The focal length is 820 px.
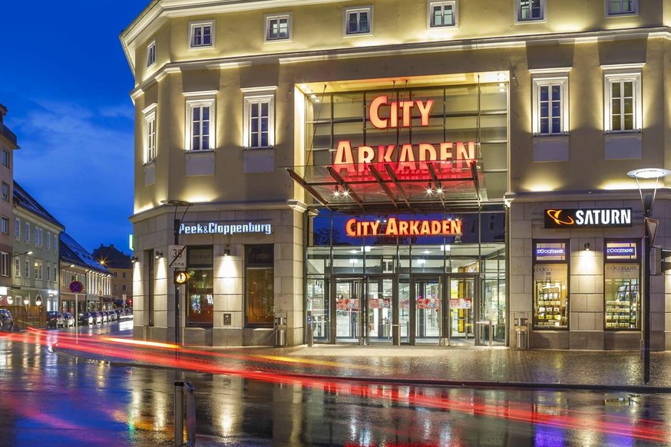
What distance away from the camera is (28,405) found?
15534 mm

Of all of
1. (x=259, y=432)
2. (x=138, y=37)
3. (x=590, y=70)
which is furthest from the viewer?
(x=138, y=37)

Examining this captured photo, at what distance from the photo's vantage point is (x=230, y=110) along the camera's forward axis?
30623 millimetres

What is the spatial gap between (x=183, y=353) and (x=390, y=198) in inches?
355

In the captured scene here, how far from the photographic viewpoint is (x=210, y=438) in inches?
466

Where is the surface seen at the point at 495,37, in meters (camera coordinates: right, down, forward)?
(5.55, -6.45, 27.95)

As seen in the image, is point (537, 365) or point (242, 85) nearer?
point (537, 365)

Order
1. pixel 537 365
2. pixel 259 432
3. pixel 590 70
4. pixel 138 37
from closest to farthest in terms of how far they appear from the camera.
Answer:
pixel 259 432 < pixel 537 365 < pixel 590 70 < pixel 138 37

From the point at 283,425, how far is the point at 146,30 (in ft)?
80.0

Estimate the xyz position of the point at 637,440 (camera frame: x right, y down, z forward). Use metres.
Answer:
(4.30, 3.10, 11.52)

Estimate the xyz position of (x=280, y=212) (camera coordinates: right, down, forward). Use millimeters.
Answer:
(-1991, -396, 29923)

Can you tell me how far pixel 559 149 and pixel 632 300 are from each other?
563 cm

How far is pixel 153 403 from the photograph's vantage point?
15604 millimetres

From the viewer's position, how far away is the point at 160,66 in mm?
32156

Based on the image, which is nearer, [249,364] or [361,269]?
[249,364]

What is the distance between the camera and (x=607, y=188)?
27103mm

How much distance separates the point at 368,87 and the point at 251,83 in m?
4.34

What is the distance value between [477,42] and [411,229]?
7.15 metres

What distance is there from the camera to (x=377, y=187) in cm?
2870

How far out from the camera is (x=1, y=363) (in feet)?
85.4

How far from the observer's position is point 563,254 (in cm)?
2747

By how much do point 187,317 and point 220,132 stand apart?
7068 millimetres

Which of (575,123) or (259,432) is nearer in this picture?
(259,432)
